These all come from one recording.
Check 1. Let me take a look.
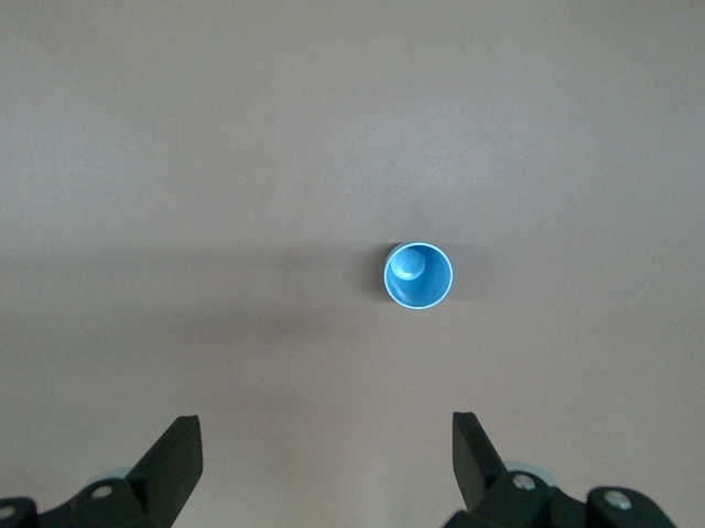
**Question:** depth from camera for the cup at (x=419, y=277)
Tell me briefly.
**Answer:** The cup at (x=419, y=277) sits about 582 mm away.

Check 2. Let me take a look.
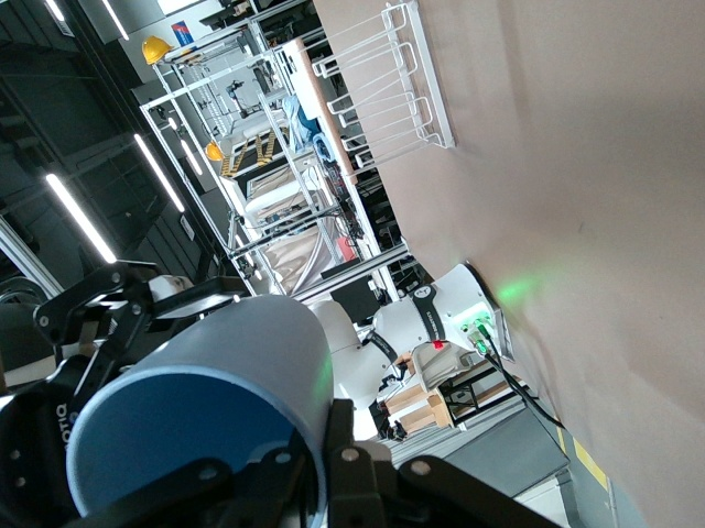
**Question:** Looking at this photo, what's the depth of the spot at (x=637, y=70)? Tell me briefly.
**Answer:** 317 mm from the camera.

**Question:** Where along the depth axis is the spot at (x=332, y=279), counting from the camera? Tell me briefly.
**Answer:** It's 1707 mm away.

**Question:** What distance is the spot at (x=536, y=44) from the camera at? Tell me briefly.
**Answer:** The spot at (x=536, y=44) sits about 413 mm away.

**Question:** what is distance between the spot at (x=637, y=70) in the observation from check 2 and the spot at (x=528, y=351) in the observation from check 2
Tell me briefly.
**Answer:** Somewhere around 639 mm.

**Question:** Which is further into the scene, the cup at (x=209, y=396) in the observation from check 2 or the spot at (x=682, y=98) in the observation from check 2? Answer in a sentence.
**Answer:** The spot at (x=682, y=98) in the observation from check 2 is deeper.

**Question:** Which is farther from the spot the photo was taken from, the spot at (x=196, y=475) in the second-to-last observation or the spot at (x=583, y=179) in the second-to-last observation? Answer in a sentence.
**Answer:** The spot at (x=583, y=179) in the second-to-last observation is more distant.

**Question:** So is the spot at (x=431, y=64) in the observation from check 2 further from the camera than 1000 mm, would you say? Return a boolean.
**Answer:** False

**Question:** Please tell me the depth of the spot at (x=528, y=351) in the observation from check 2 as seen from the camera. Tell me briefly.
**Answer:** Roughly 854 mm.

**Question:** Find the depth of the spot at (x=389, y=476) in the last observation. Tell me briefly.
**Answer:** Roughly 114 mm from the viewpoint.

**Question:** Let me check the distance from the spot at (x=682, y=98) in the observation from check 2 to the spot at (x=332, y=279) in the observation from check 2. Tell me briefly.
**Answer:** Roughly 1459 mm.

